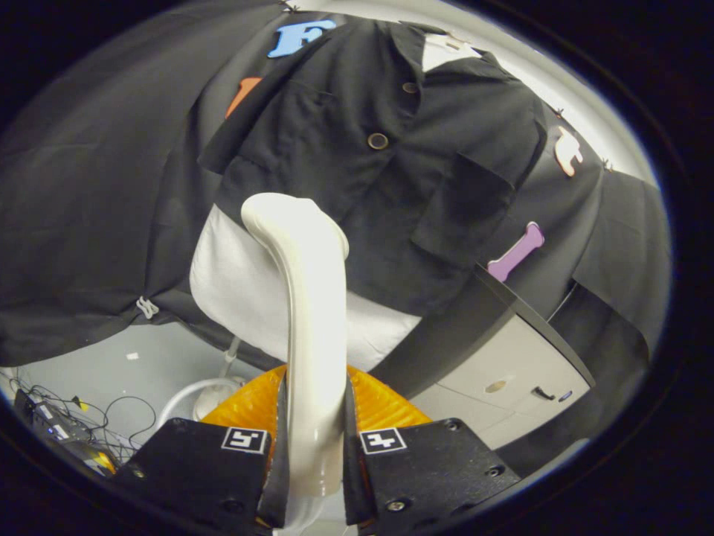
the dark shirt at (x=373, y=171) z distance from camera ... 9.8 in
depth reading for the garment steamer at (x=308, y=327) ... 4.8 in
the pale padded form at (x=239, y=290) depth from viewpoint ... 10.9 in
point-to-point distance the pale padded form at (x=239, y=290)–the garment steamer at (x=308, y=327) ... 7.7 in
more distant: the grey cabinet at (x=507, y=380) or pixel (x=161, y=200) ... pixel (x=161, y=200)
